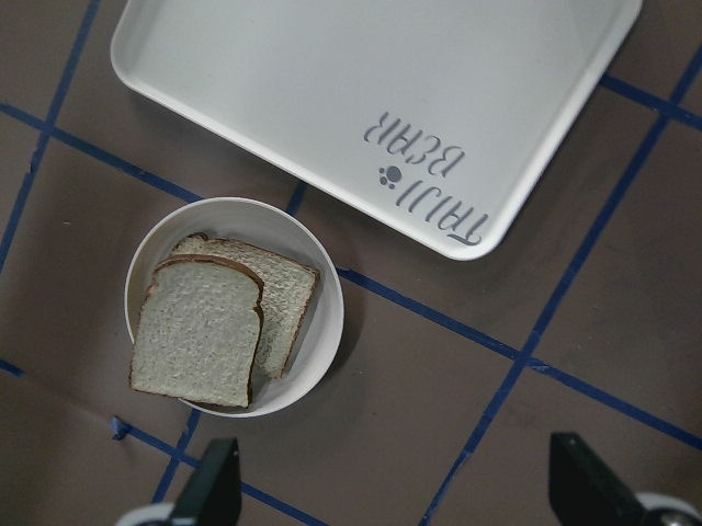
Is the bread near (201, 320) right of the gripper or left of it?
left
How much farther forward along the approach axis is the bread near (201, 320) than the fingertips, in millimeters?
274 millimeters
